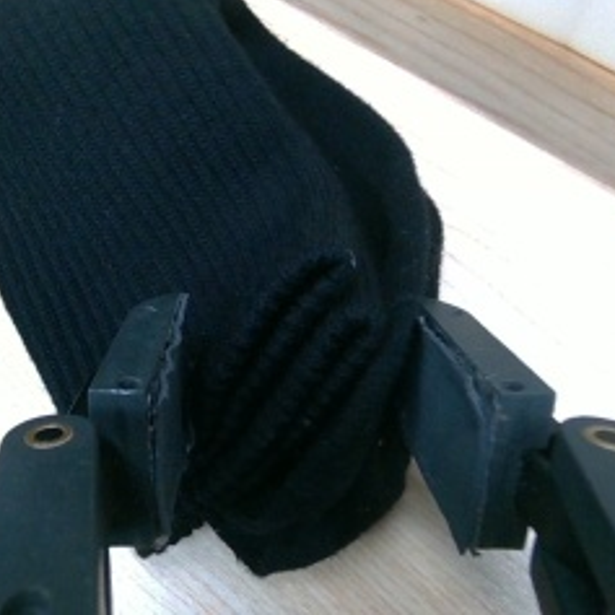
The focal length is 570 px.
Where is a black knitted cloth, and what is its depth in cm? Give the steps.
Position in the image: (159, 164)
Opposite edges: (21, 332), (390, 132)
Apparent size = √((390 - 21)² + (332 - 132)²) = 420 px
Physical size ≈ 8.3 cm
Distance from the camera = focal length · physical size / apparent size = 570 · 8.3 / 420 = 11.3 cm
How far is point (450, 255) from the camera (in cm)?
12.6
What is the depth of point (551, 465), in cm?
6.6
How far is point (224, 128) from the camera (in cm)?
10.7
